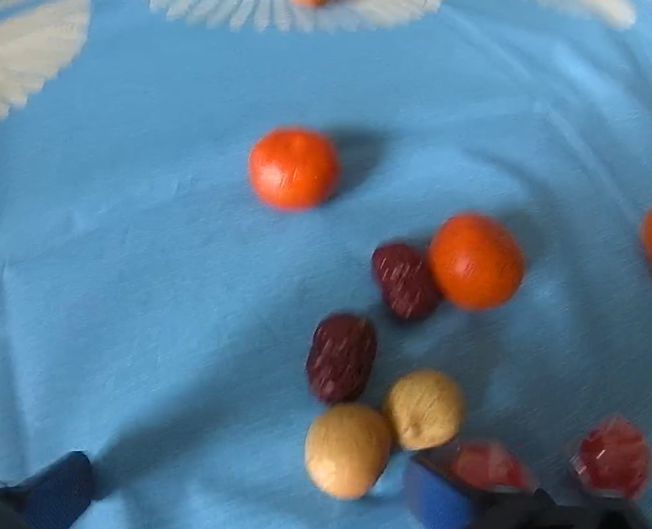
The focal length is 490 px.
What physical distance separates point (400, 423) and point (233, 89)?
18.8 cm

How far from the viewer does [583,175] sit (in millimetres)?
230

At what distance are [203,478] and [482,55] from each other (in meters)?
0.291

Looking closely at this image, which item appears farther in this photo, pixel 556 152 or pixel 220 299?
pixel 556 152

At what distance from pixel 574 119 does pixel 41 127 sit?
0.987 ft

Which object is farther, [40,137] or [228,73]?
[228,73]

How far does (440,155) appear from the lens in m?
0.223

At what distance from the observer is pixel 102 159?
20.9 centimetres

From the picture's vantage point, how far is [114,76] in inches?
9.78

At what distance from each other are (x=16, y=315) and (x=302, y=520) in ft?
0.429

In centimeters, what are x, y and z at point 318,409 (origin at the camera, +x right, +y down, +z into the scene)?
(-0.2, 4.6, 14.9)

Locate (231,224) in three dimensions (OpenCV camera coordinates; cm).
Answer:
(-3.7, -1.6, 19.0)

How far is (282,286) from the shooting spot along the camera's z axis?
17.5 cm

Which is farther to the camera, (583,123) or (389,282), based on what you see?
(583,123)

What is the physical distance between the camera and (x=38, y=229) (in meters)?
0.184

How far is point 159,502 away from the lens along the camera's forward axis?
12.7 cm

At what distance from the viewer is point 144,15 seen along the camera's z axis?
0.291 m

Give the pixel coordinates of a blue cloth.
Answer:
[4, 296]
